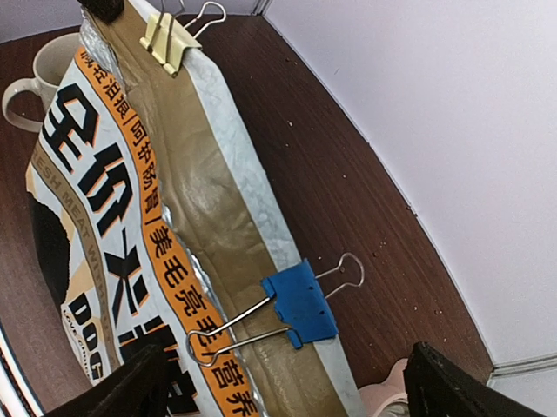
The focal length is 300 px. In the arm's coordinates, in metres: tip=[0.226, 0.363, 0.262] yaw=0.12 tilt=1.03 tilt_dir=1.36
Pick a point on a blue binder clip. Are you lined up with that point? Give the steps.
Blue binder clip: at (302, 308)
Going straight down, the gripper lands at: (287, 364)
Offset right in the picture ≈ -0.005 m, ignoring height (the point only appears right of the landing spot because of the viewpoint)
Offset up in the picture ≈ 0.017 m
Picture right, in the arm's axes = (cos(yaw), sin(yaw)) = (cos(0.12), sin(0.12)) = (0.993, 0.120)
Picture up, in the arm's axes = (-sin(yaw), cos(yaw)) = (-0.120, 0.993)
Move = offset right × picture right + offset up × picture up = -0.005 × (0.993, 0.120) + 0.017 × (-0.120, 0.993) = (-0.007, 0.016) m
Target = tip + move = (0.226, 0.363) + (-0.007, 0.016) = (0.219, 0.379) m
Distance to move = √((-0.007)² + 0.016²) = 0.017 m
Lined up (within 0.02 m)? 0.017 < 0.02, so yes
